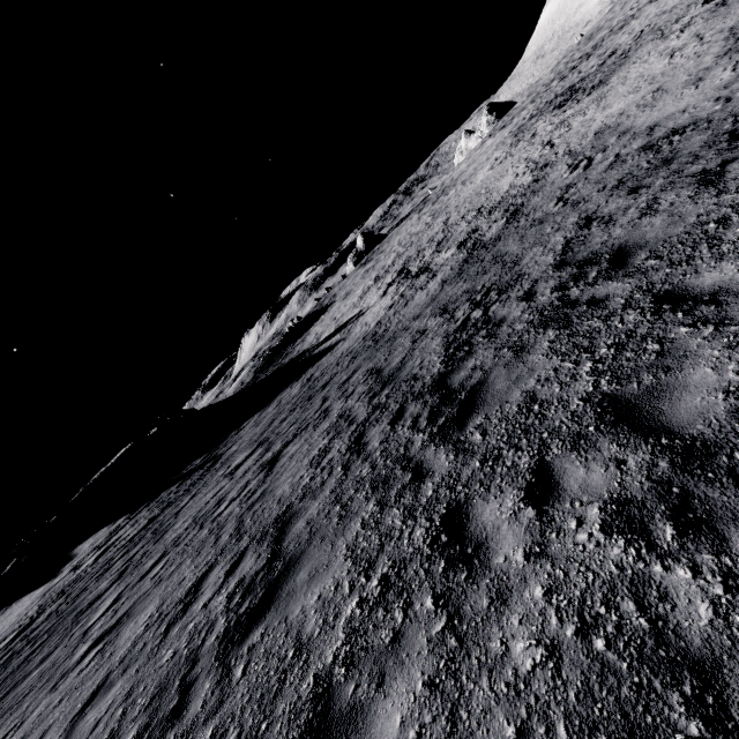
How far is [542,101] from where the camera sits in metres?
48.4

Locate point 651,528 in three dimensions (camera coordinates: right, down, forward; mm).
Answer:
(2116, 1190, 2770)

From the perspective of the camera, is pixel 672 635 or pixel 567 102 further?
pixel 567 102

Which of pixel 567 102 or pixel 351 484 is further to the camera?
pixel 567 102

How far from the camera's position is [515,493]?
391 cm

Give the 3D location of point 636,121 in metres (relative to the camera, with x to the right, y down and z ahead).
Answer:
(10.04, -9.31, 13.88)

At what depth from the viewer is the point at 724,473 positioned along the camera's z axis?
2.75 meters

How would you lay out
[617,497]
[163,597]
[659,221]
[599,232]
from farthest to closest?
[599,232] > [163,597] > [659,221] > [617,497]

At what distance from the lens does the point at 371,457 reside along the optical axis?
22.7 feet

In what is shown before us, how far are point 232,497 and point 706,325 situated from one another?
434 inches

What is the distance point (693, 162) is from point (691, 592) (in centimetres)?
975

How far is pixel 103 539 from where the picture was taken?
66.1ft

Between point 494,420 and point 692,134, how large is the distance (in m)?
10.3

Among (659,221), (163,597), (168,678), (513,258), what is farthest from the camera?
(513,258)

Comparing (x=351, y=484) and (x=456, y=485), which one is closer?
(x=456, y=485)

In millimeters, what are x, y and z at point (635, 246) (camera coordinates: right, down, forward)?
(4907, -2267, 6812)

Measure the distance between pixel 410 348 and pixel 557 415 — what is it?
7.24 meters

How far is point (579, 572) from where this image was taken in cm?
285

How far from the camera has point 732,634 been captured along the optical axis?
2053 mm

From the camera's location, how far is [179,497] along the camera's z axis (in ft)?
52.9

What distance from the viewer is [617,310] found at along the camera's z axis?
5.56 meters

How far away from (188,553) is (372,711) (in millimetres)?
7805

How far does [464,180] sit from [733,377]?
51.1m
